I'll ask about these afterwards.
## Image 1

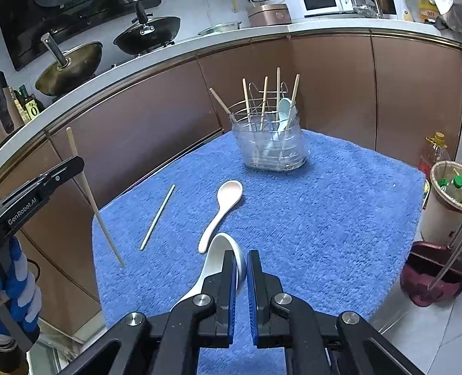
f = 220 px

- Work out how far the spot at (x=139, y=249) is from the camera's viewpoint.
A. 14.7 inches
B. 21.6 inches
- A
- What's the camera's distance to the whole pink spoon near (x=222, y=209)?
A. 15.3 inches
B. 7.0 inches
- A
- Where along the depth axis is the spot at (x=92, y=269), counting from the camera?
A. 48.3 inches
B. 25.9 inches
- B
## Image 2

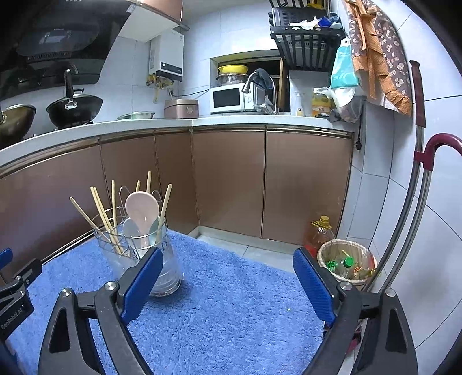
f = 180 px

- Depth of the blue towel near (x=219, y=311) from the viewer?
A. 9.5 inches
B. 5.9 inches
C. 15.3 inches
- A
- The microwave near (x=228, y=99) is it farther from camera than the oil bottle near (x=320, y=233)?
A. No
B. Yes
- B
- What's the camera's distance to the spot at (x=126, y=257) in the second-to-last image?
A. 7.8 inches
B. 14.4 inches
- B
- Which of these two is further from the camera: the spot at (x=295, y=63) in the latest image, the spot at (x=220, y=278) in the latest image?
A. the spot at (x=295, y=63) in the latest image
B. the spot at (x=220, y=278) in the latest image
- A
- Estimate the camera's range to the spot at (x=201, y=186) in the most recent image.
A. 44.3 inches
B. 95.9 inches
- A
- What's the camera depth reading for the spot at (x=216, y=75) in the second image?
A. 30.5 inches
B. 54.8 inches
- B
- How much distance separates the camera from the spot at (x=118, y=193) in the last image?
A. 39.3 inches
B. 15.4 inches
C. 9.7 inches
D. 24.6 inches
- D
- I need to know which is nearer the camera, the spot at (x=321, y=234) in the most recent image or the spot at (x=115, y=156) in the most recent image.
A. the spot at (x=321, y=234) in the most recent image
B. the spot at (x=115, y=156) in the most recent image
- B
